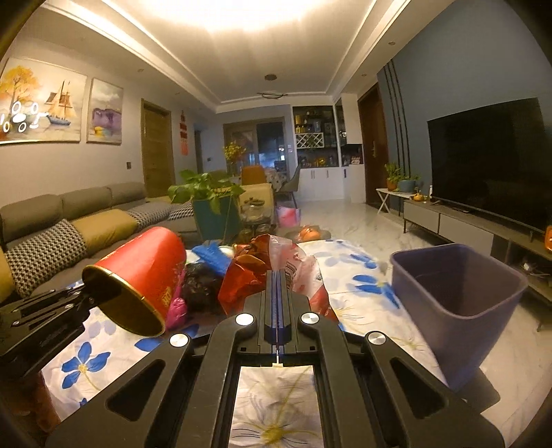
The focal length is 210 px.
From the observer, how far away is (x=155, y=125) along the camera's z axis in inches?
110.72

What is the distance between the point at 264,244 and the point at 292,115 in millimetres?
5250

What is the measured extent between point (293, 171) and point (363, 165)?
5.428ft

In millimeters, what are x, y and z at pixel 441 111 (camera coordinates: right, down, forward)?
(1752, -1212, 1480)

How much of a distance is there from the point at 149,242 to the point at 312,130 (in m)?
5.203

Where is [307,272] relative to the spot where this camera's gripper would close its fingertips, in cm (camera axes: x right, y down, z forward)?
(2.0, -0.6, 0.7)

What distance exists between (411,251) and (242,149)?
3.835m

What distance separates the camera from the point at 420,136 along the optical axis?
2.032m

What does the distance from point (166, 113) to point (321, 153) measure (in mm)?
3519

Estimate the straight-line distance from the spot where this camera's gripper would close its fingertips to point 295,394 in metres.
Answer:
0.131

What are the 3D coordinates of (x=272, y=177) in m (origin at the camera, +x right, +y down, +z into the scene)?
(-0.045, -0.831, 3.549)

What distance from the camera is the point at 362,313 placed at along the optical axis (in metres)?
0.252

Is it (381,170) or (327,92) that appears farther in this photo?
(327,92)

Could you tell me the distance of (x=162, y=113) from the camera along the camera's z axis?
293.8cm

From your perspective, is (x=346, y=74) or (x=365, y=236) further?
(x=346, y=74)

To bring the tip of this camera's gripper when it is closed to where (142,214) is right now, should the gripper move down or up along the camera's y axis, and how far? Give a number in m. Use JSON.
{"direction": "up", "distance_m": 0.150}

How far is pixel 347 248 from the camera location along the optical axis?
1.641 ft

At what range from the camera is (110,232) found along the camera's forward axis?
52.28 inches

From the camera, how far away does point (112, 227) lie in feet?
4.499

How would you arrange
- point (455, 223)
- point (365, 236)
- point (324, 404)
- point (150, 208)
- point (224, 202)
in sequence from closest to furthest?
point (324, 404), point (224, 202), point (455, 223), point (150, 208), point (365, 236)

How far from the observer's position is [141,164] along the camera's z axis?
7.998 feet

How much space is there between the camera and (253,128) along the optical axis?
488.9 centimetres

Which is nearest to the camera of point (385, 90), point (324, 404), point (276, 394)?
point (324, 404)

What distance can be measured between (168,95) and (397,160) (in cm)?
397.8

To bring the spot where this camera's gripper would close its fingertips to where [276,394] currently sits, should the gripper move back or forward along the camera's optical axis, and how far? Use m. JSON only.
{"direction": "forward", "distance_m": 0.034}

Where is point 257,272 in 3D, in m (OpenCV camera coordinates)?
(-0.011, 0.028, 0.129)

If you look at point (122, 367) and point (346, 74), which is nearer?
point (122, 367)
